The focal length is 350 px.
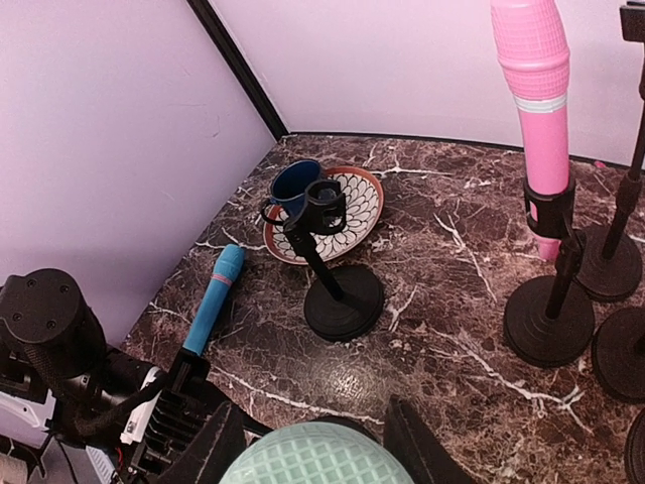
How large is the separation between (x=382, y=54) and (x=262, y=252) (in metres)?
0.408

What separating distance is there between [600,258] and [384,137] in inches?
19.15

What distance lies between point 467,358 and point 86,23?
0.816 metres

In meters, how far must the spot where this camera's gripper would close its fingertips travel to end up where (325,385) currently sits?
0.332

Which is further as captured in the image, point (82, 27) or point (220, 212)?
point (220, 212)

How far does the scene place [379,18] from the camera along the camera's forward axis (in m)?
0.474

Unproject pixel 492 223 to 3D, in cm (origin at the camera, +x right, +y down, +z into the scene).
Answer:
(25.0, -2.7, 43.8)

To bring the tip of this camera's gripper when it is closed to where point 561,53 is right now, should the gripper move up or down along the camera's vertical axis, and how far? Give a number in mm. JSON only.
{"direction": "up", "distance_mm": 154}

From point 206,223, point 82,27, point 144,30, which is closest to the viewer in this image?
point 82,27

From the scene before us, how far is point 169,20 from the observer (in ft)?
1.927

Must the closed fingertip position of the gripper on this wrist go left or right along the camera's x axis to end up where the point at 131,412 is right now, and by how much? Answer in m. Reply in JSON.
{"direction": "left", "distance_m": 0.099}

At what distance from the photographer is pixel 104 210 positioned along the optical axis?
1.945ft

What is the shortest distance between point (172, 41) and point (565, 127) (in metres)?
0.727

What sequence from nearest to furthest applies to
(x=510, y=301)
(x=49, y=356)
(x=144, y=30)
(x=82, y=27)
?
1. (x=49, y=356)
2. (x=510, y=301)
3. (x=82, y=27)
4. (x=144, y=30)

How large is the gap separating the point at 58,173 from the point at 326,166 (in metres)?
0.522

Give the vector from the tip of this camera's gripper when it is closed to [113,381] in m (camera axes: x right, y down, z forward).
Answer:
(-0.148, 0.051, 0.118)

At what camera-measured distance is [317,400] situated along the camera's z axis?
1.286ft

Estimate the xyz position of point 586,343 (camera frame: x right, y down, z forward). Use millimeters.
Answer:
(290, 107, 276)

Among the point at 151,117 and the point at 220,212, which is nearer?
the point at 151,117

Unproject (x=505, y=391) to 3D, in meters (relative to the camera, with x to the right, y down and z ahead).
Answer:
(0.204, 0.159, 0.304)

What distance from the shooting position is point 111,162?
1.915ft

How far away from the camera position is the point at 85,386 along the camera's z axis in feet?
0.614

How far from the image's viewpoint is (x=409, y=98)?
1.913 ft

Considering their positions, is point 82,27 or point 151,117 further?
point 151,117

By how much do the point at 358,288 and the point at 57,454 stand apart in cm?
71.1

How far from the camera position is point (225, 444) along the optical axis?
0.070m

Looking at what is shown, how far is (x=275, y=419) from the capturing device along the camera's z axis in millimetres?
396
